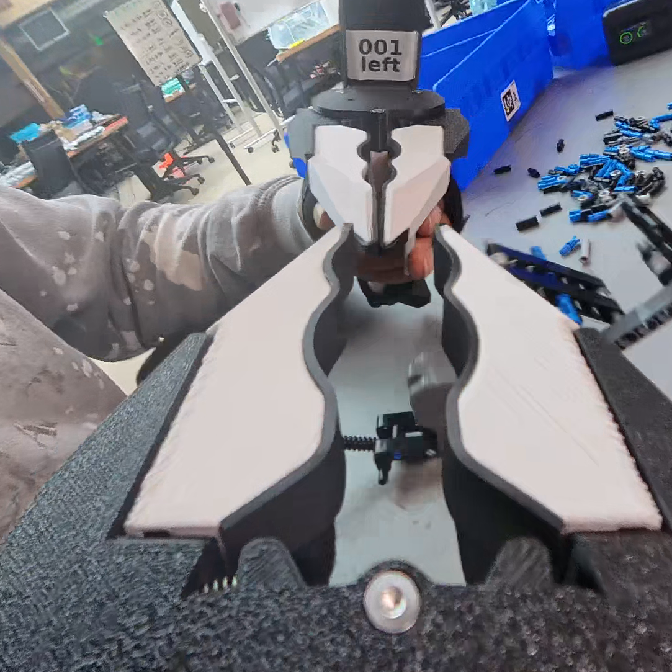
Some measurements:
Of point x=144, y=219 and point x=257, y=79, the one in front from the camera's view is point x=144, y=219.
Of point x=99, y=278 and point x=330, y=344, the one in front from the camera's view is point x=330, y=344.
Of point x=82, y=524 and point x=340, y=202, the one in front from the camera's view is point x=82, y=524.
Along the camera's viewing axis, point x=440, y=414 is 7.7 inches out.
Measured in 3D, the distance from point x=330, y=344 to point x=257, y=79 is 155.6 inches.
